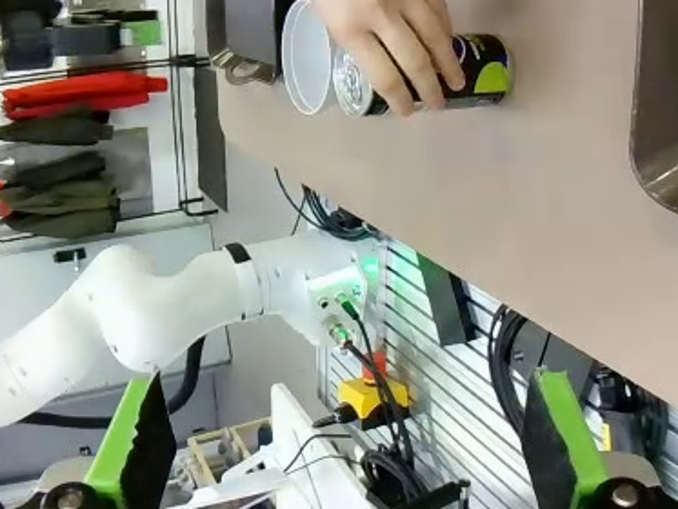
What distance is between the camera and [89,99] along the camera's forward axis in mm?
3917

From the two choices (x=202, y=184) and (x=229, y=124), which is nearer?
(x=229, y=124)

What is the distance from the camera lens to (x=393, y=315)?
0.946 meters

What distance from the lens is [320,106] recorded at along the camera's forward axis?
24.70 inches

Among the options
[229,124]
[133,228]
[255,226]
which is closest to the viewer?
[229,124]

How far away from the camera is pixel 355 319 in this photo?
96.8 cm

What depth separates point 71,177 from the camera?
416.3 centimetres

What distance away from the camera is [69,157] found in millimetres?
4172

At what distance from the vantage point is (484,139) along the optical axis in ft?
1.555

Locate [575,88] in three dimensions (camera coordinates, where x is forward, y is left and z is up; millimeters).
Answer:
(384, -148, 102)

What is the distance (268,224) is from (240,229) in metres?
0.513

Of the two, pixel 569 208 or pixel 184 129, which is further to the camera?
pixel 184 129

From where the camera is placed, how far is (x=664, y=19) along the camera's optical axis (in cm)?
29.7

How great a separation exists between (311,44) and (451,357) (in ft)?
1.420

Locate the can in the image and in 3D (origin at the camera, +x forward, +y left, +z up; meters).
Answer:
(484, 73), at (0.419, -0.097, 0.119)

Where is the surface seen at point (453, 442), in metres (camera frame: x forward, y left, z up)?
(0.863, -0.154, -0.256)

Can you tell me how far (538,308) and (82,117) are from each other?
4183 millimetres

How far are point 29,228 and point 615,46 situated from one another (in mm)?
4285
